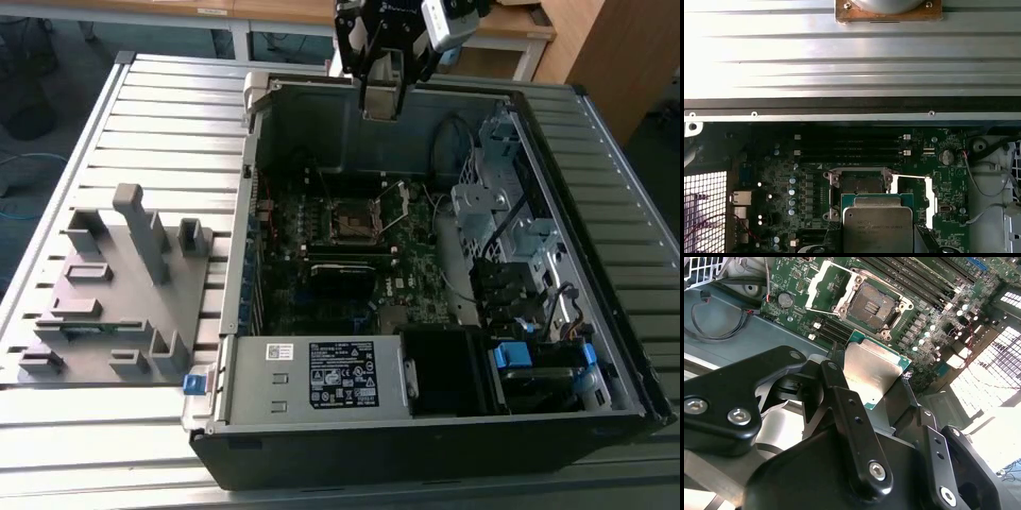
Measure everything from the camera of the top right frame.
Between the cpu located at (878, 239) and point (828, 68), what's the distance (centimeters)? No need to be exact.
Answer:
28 centimeters
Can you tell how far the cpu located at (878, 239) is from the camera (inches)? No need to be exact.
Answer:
6 inches
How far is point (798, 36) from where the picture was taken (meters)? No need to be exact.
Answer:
0.38 meters
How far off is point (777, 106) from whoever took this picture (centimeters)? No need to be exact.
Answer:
20 centimeters
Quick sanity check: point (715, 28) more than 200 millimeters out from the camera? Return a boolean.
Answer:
true
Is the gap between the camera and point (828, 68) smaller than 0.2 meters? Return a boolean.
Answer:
false
